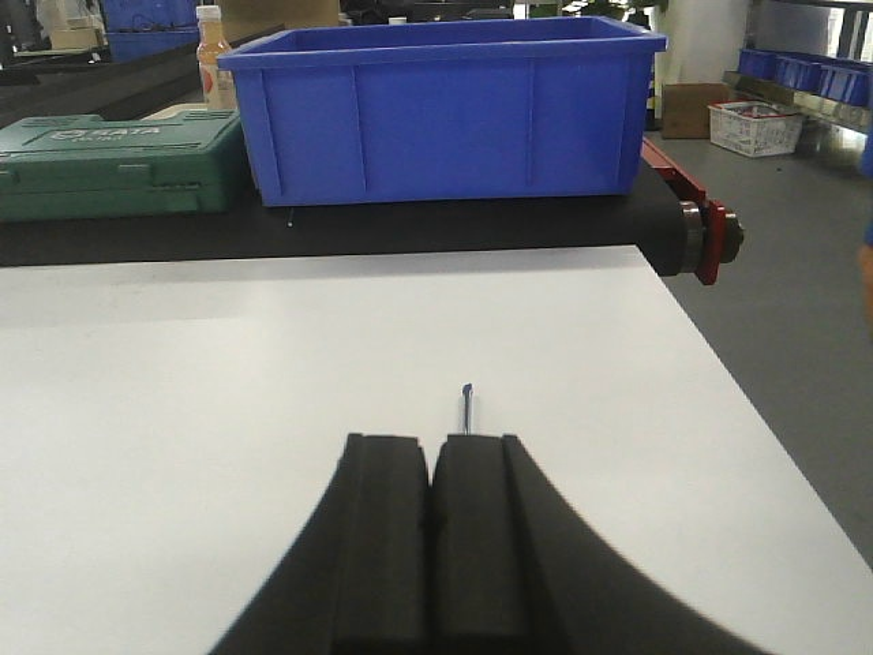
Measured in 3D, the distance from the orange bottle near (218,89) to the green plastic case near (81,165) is 19 inches.
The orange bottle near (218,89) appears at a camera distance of 47 inches.
